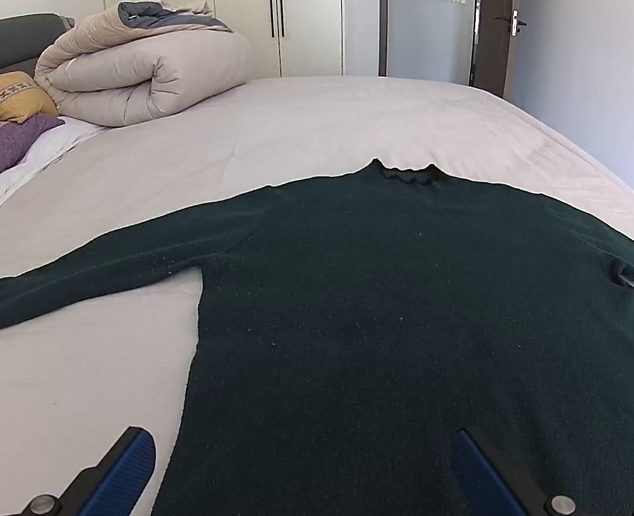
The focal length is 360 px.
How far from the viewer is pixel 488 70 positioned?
182.7 centimetres

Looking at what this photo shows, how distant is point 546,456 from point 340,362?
5.58 inches

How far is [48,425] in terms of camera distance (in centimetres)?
18.5

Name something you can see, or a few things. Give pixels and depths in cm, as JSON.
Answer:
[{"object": "white bed", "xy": [241, 152], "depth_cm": 55.6}, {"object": "dark green long-sleeved sweater", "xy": [389, 340], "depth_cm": 23.0}, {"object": "rolled beige duvet", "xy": [142, 76], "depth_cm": 81.9}]

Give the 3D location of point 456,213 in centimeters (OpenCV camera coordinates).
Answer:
(15.3, -5.3, 37.5)

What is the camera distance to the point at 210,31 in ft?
3.22

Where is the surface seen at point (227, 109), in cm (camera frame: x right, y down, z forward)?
(-21.8, -38.5, 84.4)

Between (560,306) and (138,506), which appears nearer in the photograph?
(138,506)

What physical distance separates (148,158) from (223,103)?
419 millimetres

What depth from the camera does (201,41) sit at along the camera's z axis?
3.002ft

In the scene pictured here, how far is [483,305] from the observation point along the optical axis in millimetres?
254

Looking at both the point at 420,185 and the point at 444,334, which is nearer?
the point at 444,334

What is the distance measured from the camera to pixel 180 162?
550 millimetres

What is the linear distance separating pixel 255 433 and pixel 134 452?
0.10 m

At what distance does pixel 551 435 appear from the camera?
16.1cm

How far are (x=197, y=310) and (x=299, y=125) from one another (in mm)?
505

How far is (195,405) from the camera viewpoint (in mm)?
194

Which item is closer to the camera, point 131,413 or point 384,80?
point 131,413
